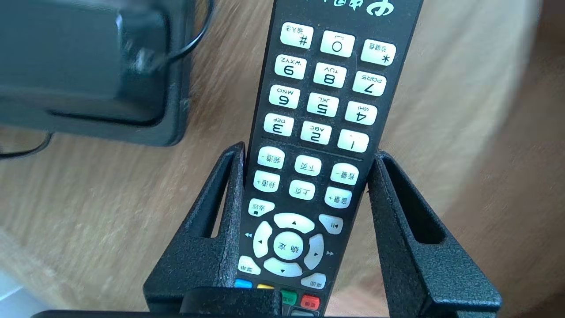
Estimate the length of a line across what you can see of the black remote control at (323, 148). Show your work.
Real span: about 4.8 cm
Opposite edges: (253, 127), (372, 163)
Span in the image = sqrt((372 - 253)^2 + (163 - 127)^2) = 124 px
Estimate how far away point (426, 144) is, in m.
0.159
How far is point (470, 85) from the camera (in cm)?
15.2
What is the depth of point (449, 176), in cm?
17.5
